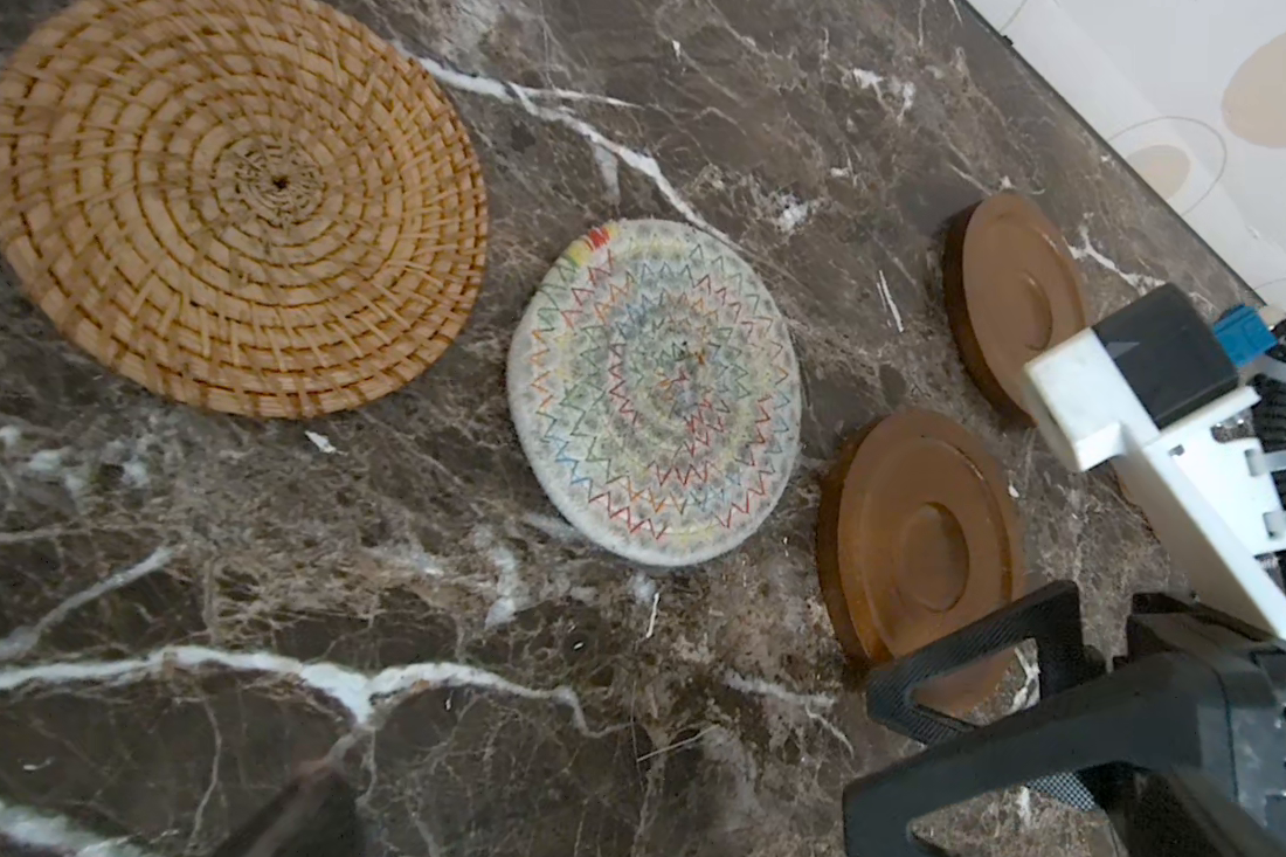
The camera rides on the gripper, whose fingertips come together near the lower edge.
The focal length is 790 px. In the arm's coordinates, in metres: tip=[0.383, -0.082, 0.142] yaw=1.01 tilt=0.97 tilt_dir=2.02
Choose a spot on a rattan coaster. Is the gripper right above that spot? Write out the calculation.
Rattan coaster: pixel (233, 179)
Spot straight below the gripper: (410, 738)
Offset right in the picture: about -0.058 m
Offset up in the picture: about 0.122 m
Picture right, in the arm's axes = (cos(yaw), sin(yaw)) = (cos(1.01), sin(1.01)) = (0.532, 0.847)
Picture up, in the arm's axes = (-sin(yaw), cos(yaw)) = (-0.847, 0.532)
Move = offset right * picture right + offset up * picture up = -0.058 * (0.532, 0.847) + 0.122 * (-0.847, 0.532) = (-0.134, 0.016) m
Target = tip + move = (0.383, -0.082) + (-0.134, 0.016) = (0.249, -0.066) m
Length of the move = sqrt((-0.134)^2 + 0.016^2) = 0.135 m
Lined up (within 0.02 m)? 0.135 >= 0.02, so no
